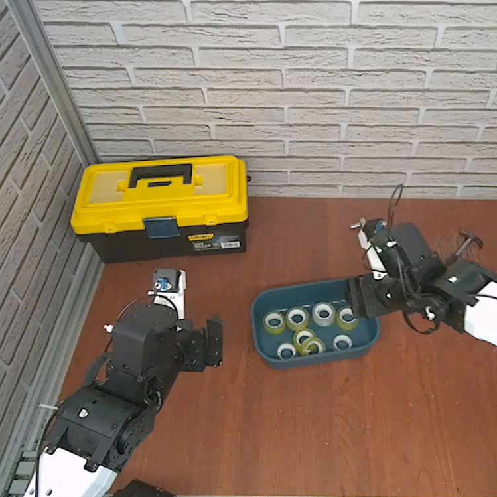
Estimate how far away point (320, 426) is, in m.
0.877
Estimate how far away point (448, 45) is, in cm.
95.6
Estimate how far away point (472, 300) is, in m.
0.558
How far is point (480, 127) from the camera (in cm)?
110.8
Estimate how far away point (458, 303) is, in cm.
56.0
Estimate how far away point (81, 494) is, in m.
0.452
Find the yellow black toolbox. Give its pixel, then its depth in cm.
(131, 209), 98.8 cm
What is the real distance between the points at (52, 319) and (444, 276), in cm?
84.8
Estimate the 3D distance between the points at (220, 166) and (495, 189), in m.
0.708
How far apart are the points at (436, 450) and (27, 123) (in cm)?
97.5
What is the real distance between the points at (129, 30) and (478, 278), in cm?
79.8
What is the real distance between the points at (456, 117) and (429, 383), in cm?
58.9
